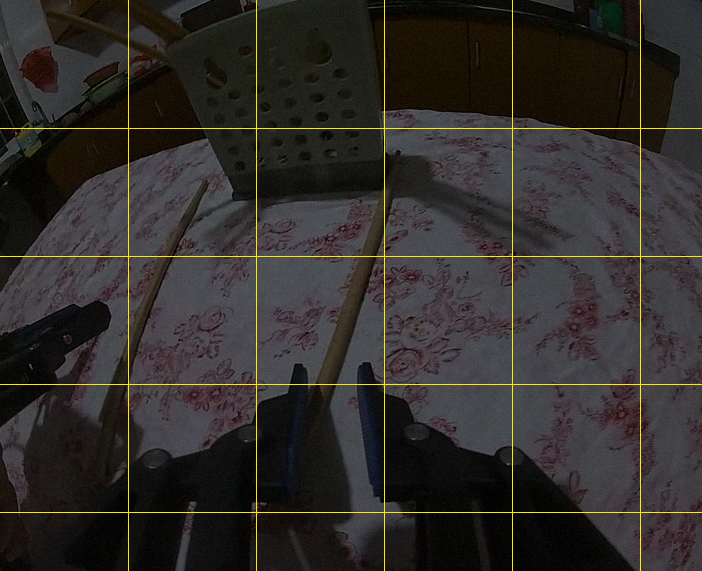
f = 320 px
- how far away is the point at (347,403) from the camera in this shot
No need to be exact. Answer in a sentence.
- The camera is separated from the point at (347,403) by 126 mm.
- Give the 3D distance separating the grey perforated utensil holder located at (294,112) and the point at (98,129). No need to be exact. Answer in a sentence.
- As the crow flies, the grey perforated utensil holder located at (294,112) to the point at (98,129) is 1854 mm.
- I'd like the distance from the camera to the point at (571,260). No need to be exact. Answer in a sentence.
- The range from the camera to the point at (571,260) is 156 mm.
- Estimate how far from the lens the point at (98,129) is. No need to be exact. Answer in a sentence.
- The point at (98,129) lies at roughly 1168 mm from the camera.
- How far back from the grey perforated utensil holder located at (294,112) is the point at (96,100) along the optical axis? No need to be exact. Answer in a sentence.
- Compared with the grey perforated utensil holder located at (294,112), the point at (96,100) is farther from the lens by 1154 mm.
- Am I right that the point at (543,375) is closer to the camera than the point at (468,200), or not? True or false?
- True.
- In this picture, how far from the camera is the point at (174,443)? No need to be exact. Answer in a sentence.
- The image puts the point at (174,443) at a depth of 119 mm.
